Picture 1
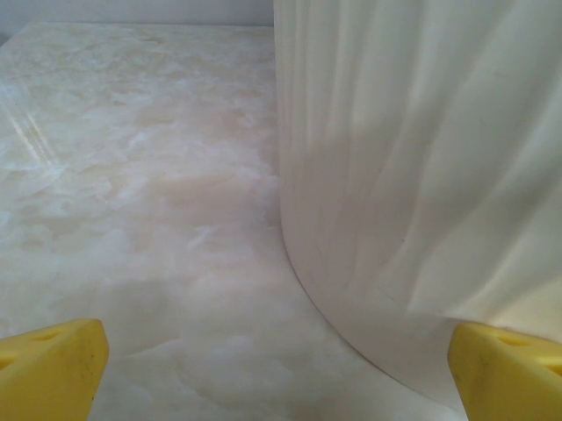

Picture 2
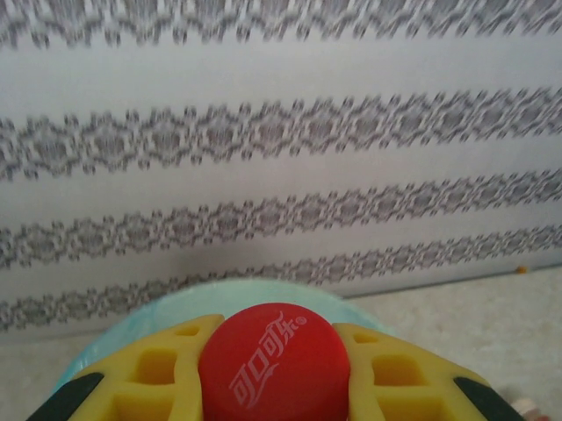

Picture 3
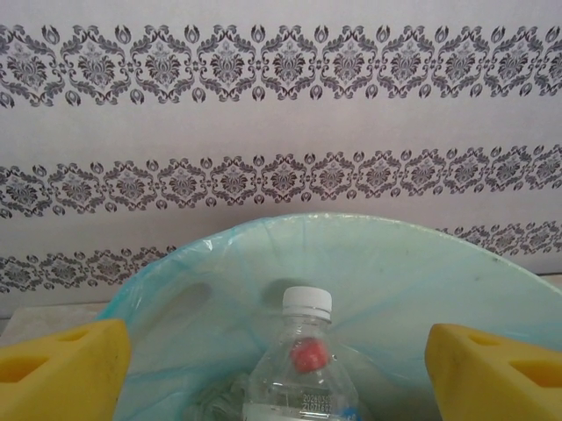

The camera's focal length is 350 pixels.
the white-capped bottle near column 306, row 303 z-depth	225 mm.
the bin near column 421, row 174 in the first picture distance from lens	74 mm.
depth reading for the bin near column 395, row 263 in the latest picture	227 mm.
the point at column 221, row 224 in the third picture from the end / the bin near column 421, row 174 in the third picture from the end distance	142 mm.
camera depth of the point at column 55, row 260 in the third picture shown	453 mm.
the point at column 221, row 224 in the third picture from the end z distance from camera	200 mm.
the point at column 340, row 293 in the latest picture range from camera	254 mm.
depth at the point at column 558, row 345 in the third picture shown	175 mm.
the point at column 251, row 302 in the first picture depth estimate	168 mm.
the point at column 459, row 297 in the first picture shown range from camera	86 mm.
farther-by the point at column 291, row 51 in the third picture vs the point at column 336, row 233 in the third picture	102 mm.
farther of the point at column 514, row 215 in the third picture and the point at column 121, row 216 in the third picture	The point at column 514, row 215 in the third picture.
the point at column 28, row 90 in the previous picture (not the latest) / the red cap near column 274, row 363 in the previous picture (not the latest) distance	377 mm.
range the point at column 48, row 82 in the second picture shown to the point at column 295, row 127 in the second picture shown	254 mm.
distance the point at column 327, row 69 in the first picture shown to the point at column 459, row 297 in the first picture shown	65 mm.
